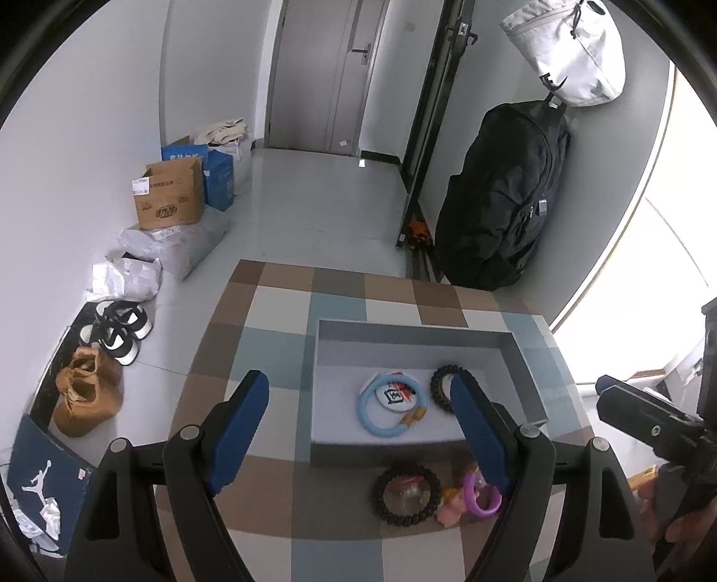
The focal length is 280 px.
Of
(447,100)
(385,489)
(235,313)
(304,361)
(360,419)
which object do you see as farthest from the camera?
(447,100)

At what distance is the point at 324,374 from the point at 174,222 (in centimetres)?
95.8

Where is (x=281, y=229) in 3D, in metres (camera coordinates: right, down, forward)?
(-0.343, -0.343, 1.181)

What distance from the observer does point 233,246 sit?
3.397 feet

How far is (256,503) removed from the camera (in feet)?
0.49

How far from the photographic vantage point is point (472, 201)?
504 mm

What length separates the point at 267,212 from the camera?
1267 millimetres

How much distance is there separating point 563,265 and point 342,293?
0.43 meters

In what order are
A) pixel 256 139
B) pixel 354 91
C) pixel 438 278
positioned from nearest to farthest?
1. pixel 438 278
2. pixel 354 91
3. pixel 256 139

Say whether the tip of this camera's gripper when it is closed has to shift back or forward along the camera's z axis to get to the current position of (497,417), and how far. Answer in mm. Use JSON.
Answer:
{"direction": "back", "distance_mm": 55}

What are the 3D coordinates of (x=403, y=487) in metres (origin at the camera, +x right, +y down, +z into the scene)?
(0.033, 0.132, 0.168)

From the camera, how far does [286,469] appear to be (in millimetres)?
174

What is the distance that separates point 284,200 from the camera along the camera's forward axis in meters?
1.39

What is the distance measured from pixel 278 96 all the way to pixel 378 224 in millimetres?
1620

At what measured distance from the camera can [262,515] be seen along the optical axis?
0.14 m

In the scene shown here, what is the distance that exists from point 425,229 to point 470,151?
0.70 meters

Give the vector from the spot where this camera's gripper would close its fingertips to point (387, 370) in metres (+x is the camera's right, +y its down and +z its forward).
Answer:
(0.028, 0.026, 0.123)

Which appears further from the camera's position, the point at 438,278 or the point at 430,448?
the point at 438,278

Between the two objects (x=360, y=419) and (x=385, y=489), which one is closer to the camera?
(x=385, y=489)

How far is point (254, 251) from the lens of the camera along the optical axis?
103.2cm

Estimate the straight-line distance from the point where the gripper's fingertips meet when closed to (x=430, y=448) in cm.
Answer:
8.1

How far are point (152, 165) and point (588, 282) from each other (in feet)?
4.55

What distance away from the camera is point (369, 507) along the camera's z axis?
0.534 feet

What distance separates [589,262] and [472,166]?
0.31 metres

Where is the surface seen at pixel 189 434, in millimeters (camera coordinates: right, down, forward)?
(-50, 38, 64)

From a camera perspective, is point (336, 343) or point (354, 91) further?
point (354, 91)

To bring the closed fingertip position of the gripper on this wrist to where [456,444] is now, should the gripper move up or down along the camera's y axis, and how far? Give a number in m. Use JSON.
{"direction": "down", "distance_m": 0.058}
